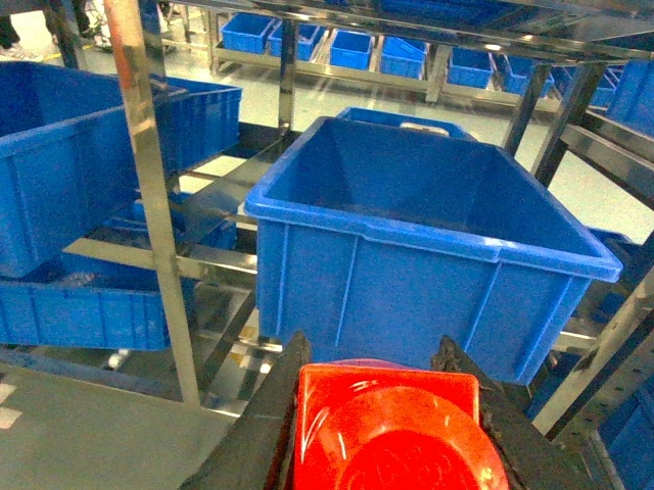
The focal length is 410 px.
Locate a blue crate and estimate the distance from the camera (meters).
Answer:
(410, 296), 0.412 meters

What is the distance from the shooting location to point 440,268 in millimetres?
390

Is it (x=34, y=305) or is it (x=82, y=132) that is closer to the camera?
(x=82, y=132)

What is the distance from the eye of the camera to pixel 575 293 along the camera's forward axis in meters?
0.392

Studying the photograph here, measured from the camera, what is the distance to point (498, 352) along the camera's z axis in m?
0.438

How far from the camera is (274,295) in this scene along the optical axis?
17.08 inches

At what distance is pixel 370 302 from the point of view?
1.383 feet

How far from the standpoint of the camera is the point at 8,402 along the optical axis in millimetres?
1111

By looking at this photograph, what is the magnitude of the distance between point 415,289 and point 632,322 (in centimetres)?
37.4

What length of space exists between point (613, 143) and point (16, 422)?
1.624 meters

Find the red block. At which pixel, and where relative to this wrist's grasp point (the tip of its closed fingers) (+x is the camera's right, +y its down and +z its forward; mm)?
[388, 424], offset (-1, 4, -38)

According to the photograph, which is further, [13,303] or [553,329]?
[13,303]

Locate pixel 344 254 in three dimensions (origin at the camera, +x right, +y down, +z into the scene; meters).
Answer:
(0.009, 0.001, 0.397)

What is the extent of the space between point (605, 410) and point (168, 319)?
789 mm

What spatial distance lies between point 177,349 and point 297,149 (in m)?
0.443

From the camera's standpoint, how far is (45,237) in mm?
527

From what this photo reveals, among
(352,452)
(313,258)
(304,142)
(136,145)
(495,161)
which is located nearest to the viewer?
(352,452)

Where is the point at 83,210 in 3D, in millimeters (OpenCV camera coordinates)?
(-367, -62, 590)

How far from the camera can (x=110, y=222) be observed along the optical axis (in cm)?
74.4
